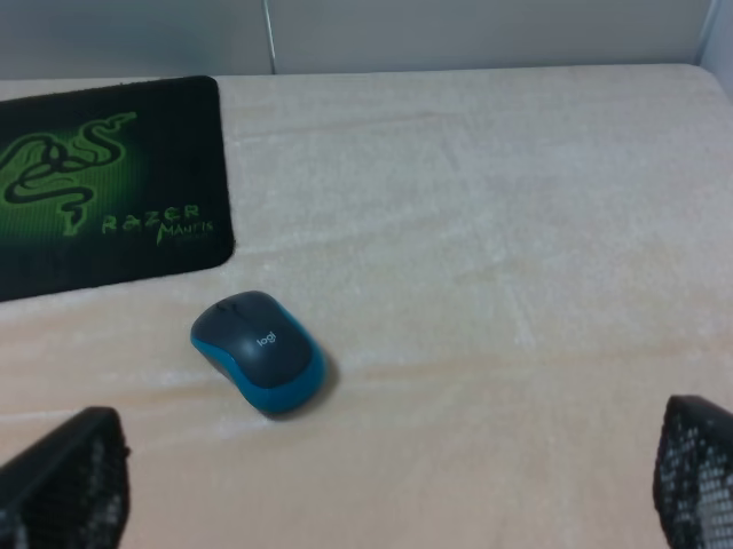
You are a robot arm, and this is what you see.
> Estimate how much forward motion is left before the fingertips draw even with the mouse near 247,334.
approx. 10.3 in
> lateral offset of the mouse near 247,334 from the gripper fingers?
left: 2.8 in
